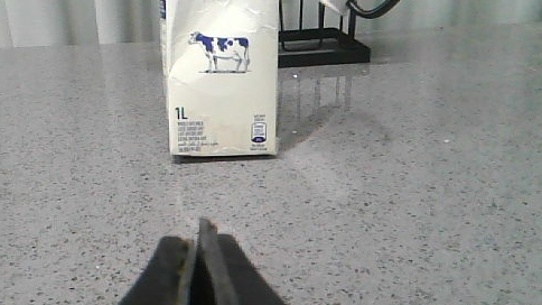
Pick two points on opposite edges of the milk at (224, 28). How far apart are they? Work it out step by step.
Actual span ≈ 7.3 cm
Endpoints: (161, 28), (277, 28)
Apparent span = 277 - 161 = 116 px
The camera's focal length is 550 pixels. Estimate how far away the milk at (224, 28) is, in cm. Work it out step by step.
Depth = focal length * actual span / apparent span = 550 * 7.3 / 116 = 34.6 cm
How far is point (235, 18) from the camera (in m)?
0.342
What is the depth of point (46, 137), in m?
0.445
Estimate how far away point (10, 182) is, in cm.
37.0
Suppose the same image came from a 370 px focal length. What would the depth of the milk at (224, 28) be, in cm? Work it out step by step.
Depth = focal length * actual span / apparent span = 370 * 7.3 / 116 = 23.3 cm
